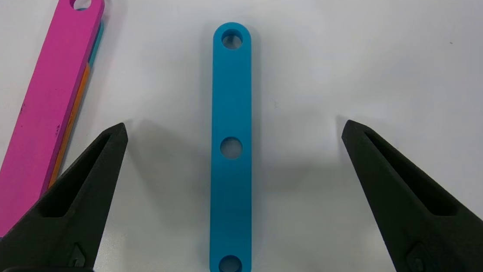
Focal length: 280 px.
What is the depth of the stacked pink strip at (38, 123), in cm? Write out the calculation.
True size ~ 2.2 cm
Edges: (18, 117), (64, 132)
Size in pixels = sqrt((64 - 18)**2 + (132 - 117)**2) = 48 px
Distance from the camera = focal length * true size / size in pixels = 280 * 2.2 / 48 = 12.8 cm
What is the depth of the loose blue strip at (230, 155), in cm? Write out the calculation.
True size ~ 1.8 cm
Edges: (211, 155), (252, 155)
Size in pixels = 252 - 211 = 41 px
Distance from the camera = focal length * true size / size in pixels = 280 * 1.8 / 41 = 12.3 cm
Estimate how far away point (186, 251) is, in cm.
13.0
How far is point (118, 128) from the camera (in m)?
0.119
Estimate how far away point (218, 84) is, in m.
0.130
